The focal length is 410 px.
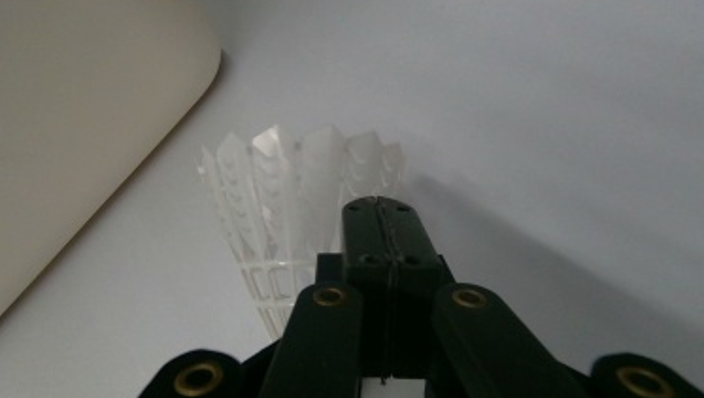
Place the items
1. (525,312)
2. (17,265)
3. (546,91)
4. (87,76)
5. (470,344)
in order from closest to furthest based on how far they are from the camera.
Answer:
1. (470,344)
2. (525,312)
3. (546,91)
4. (87,76)
5. (17,265)

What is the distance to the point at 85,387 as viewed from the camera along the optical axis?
6.41 inches

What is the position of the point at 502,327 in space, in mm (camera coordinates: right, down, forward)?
(23, 20, 65)

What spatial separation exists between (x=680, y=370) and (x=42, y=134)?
0.722ft

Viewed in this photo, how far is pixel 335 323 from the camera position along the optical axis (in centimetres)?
6.6

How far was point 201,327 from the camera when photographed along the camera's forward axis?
6.00 inches

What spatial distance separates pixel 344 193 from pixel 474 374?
8.7 cm

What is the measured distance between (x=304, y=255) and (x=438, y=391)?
68mm

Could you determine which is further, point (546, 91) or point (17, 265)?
point (17, 265)

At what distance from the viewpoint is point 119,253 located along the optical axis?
0.617 feet

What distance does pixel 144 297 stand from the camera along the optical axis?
17.1 cm

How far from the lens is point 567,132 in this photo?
128 millimetres

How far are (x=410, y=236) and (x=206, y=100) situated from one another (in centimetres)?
16.0

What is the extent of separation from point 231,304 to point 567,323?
0.361 ft

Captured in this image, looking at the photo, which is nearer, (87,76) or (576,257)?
(576,257)

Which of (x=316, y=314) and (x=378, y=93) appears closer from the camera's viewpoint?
(x=316, y=314)

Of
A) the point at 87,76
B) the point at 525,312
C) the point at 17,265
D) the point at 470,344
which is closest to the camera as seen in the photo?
the point at 470,344

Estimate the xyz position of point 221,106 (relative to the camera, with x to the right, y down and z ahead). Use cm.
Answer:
(-6.5, -4.6, 20.2)

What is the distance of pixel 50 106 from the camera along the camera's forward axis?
0.157 meters

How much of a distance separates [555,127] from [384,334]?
9.0cm

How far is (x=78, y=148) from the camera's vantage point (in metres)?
0.172

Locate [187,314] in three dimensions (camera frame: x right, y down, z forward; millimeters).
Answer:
(-65, 45, 157)

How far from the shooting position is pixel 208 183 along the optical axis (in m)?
0.174
